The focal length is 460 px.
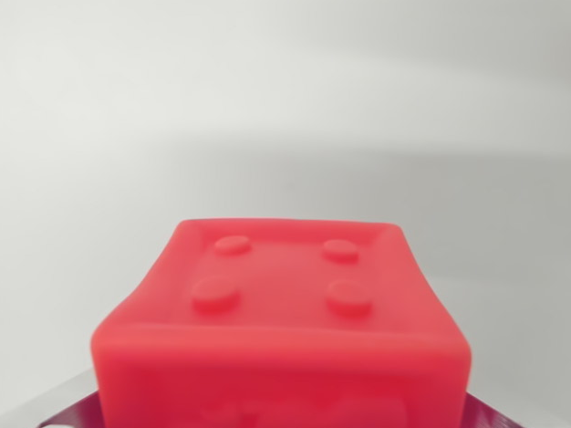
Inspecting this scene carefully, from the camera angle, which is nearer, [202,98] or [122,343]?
[122,343]

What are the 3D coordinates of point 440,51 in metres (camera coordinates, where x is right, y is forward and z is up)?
(0.062, 0.187, 0.065)

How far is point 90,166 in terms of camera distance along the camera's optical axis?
20.2 centimetres

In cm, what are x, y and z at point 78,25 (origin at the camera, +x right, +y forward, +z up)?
(-8.2, 18.7, 7.5)

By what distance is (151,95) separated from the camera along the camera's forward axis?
0.635ft

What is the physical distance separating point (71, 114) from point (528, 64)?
189 mm

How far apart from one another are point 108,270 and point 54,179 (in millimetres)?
47

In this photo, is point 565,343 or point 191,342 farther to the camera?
point 565,343

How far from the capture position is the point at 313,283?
85 millimetres

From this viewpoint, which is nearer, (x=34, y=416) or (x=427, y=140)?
(x=34, y=416)

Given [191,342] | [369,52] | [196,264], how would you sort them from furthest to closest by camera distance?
[369,52]
[196,264]
[191,342]

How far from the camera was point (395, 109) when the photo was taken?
193 millimetres

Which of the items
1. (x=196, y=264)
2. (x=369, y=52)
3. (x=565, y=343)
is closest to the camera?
(x=196, y=264)

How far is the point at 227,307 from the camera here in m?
0.076

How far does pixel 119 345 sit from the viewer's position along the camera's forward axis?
2.69 inches

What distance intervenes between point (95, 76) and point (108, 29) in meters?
0.019

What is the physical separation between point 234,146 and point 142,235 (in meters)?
0.059

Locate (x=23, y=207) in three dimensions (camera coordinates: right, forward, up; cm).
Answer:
(-11.6, 20.8, 0.3)

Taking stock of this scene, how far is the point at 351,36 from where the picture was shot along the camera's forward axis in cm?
18.6

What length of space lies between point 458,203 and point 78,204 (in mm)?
168

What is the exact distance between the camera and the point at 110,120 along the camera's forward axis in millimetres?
197

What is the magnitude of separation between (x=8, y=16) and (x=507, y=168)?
0.702 ft

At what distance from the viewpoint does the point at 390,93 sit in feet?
0.628
